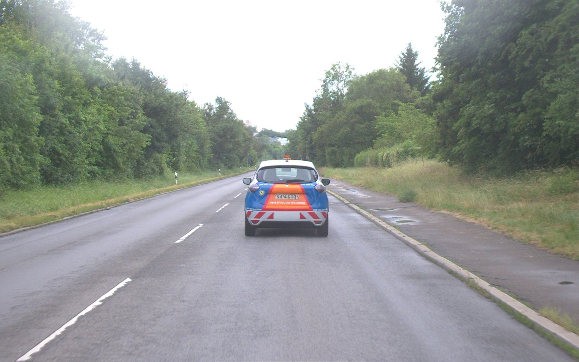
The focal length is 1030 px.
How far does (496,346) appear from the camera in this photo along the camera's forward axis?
8.63 m

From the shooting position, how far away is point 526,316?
33.1 ft

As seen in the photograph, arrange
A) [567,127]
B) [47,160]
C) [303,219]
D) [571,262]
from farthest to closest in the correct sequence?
1. [47,160]
2. [567,127]
3. [303,219]
4. [571,262]

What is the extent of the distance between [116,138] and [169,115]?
1531cm

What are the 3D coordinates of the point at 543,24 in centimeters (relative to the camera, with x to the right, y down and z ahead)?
(803, -478, 3245)

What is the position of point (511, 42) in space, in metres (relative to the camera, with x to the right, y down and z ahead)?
(7.21, -4.31, 33.29)

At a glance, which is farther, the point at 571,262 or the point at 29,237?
the point at 29,237

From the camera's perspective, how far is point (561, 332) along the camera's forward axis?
900 centimetres

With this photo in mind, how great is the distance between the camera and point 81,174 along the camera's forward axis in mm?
52129

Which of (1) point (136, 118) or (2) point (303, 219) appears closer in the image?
(2) point (303, 219)

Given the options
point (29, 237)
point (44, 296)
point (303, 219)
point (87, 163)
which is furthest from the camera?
point (87, 163)

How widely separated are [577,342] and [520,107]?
26.9 m

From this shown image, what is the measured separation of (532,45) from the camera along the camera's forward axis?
107 feet

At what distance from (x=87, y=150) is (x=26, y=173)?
9208 mm

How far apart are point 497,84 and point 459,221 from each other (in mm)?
11909

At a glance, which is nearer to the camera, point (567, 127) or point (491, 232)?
point (491, 232)

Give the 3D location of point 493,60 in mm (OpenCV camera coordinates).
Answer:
(6869, -3864, 34434)

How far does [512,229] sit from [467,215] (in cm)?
511

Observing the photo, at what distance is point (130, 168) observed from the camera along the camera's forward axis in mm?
65804

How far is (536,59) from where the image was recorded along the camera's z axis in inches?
1298

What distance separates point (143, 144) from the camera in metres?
63.1

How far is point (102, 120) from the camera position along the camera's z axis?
52.9m

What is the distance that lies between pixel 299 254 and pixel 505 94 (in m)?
18.4
